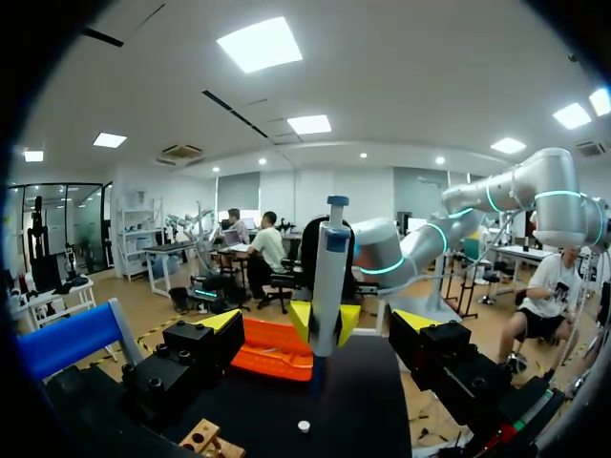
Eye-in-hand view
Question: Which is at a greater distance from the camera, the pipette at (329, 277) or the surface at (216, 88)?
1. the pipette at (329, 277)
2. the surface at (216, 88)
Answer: 2

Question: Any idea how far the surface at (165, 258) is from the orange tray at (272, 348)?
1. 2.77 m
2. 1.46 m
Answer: 1

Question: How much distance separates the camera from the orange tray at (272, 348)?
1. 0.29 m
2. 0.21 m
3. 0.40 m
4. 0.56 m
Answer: 4

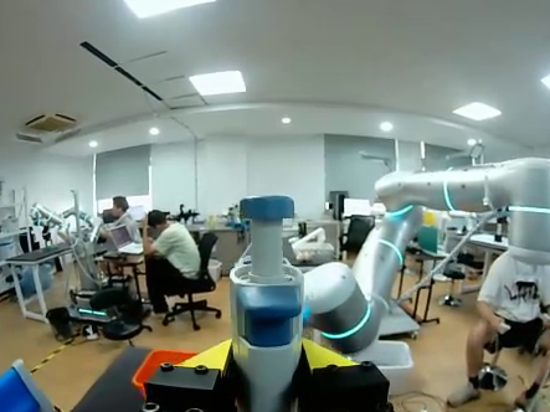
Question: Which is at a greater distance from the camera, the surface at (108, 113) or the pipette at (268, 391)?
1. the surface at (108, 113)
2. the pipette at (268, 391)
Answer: 1

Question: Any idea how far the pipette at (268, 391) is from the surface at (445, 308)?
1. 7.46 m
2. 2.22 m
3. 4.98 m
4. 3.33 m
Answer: 4

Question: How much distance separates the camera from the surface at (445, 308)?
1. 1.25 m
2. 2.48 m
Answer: 2

